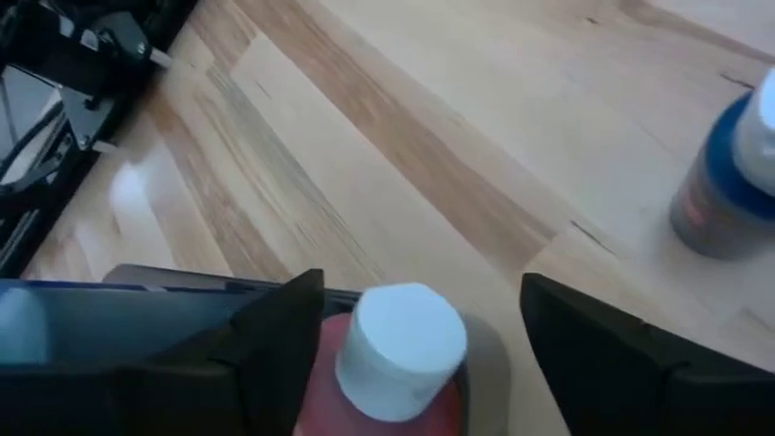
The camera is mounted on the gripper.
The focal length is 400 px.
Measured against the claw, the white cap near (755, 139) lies right.
